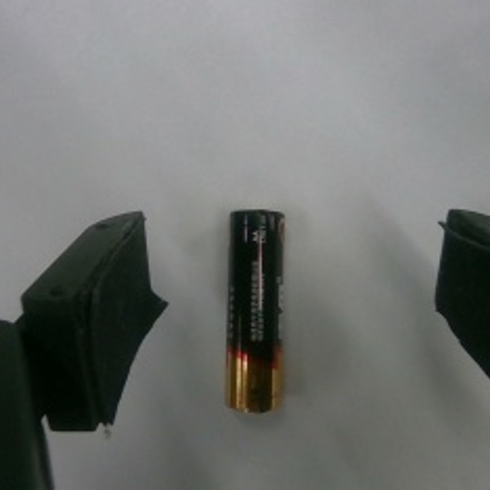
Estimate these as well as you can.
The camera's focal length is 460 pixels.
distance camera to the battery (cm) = 11.1
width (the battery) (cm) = 1.3
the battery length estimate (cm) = 4.9
